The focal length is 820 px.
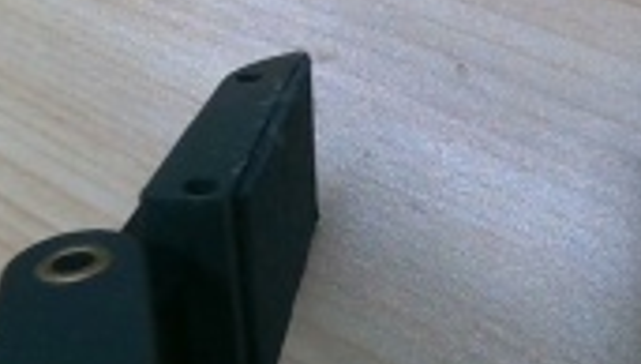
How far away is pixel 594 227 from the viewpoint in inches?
4.13

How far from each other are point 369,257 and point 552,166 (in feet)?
0.09

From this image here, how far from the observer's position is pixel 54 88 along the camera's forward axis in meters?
0.12

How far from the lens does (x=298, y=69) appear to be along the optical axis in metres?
0.09

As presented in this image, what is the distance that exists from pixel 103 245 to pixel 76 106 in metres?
0.06

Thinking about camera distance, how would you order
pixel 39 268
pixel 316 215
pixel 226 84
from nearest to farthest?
pixel 39 268, pixel 226 84, pixel 316 215

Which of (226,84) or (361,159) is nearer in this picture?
(226,84)

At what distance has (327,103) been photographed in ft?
0.39

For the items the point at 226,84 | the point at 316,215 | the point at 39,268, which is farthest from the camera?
the point at 316,215

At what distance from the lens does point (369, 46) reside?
0.395ft

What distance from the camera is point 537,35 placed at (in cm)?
11.7

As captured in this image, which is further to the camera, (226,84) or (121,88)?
(121,88)

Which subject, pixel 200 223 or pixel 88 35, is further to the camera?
pixel 88 35

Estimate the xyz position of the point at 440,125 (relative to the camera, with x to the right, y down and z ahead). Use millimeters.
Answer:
(17, -8, 114)

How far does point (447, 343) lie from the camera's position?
4.02 inches

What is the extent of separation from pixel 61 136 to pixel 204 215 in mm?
60

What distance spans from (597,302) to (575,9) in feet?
0.15

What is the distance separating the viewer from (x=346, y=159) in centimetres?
11.4

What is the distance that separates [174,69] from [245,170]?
5.6 cm

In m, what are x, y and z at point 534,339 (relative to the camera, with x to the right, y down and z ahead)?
(0.027, 0.019, 0.101)

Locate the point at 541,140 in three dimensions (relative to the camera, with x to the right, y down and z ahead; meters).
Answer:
(0.031, -0.006, 0.111)

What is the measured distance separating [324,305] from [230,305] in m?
0.04

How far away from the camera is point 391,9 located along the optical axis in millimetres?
123
